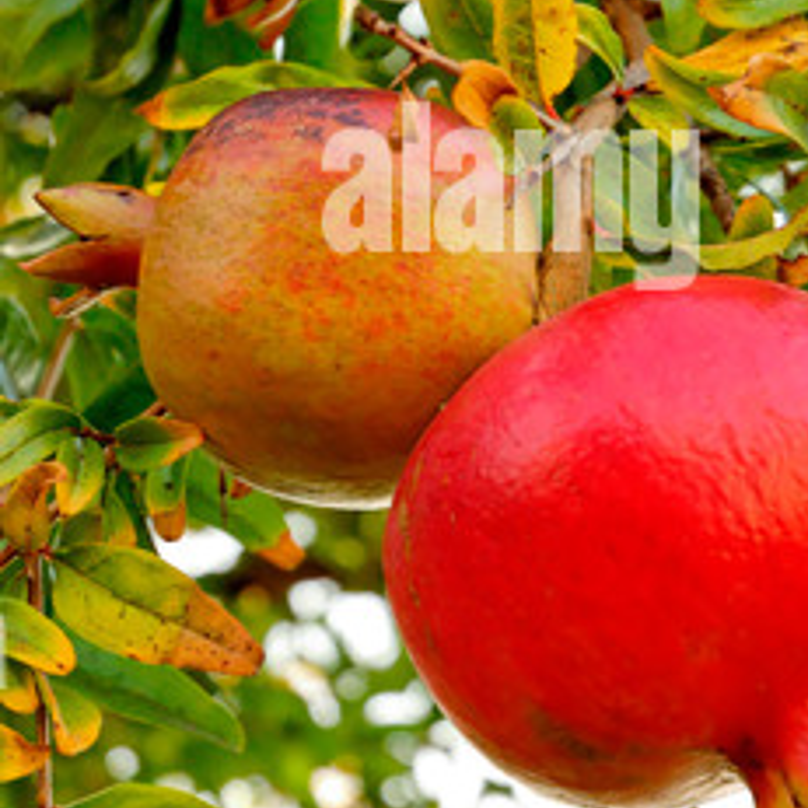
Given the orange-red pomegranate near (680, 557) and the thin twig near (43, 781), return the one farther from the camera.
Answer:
thin twig
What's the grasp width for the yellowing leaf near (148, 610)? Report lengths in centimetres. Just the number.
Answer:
1.8
